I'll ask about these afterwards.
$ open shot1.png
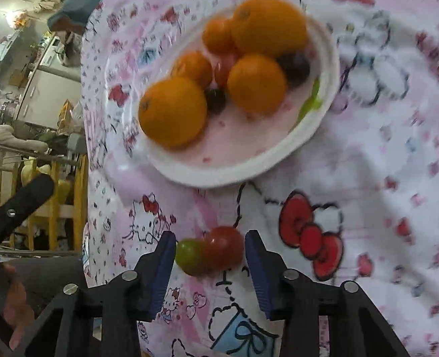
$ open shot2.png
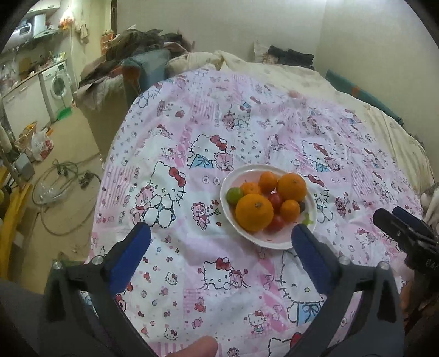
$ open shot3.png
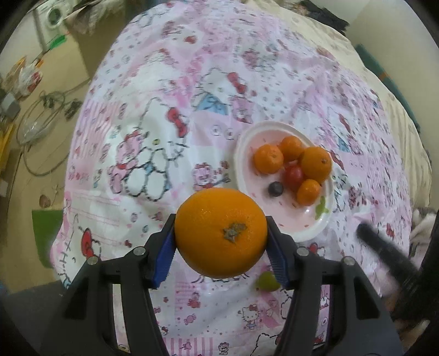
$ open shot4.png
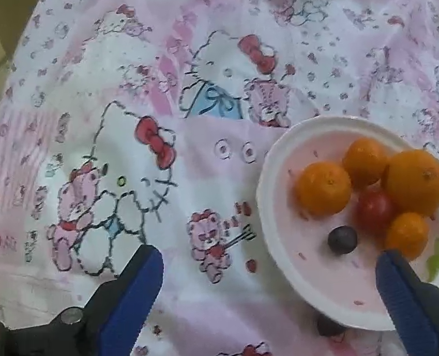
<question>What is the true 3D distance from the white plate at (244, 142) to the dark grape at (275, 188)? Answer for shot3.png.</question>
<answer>about 8.0 centimetres</answer>
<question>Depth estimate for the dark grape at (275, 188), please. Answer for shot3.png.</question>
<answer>about 23.3 centimetres</answer>
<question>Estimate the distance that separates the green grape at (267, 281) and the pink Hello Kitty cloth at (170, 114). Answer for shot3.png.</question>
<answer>about 25.8 centimetres</answer>
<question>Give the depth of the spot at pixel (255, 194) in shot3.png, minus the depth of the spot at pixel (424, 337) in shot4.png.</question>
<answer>17.0 centimetres</answer>
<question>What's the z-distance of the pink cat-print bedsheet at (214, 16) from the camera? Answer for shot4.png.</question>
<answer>about 35.7 centimetres</answer>
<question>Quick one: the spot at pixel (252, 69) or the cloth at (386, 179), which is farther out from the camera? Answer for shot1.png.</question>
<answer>the spot at pixel (252, 69)</answer>
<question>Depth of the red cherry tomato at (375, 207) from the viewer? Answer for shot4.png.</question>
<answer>about 24.3 centimetres</answer>
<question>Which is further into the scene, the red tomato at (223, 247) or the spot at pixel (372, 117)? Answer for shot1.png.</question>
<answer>the red tomato at (223, 247)</answer>
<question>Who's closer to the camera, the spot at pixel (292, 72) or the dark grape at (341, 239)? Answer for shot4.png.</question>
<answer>the dark grape at (341, 239)</answer>
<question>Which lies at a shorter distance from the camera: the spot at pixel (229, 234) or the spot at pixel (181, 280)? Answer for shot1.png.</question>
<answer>the spot at pixel (229, 234)</answer>
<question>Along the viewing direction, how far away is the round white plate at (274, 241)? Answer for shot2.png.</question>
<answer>about 25.9 centimetres</answer>
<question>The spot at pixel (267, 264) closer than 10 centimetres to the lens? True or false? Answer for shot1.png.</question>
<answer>true</answer>
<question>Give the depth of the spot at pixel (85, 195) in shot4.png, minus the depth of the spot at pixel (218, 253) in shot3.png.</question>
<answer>14.3 centimetres</answer>
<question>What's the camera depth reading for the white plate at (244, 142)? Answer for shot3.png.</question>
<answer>about 24.0 centimetres</answer>
